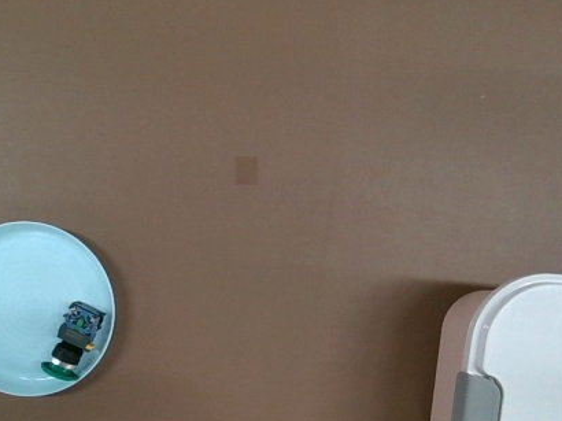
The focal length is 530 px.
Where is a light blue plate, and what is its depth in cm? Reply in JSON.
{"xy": [10, 285], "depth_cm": 56.9}
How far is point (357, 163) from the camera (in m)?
0.568
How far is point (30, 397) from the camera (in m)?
0.579
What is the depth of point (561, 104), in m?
0.568
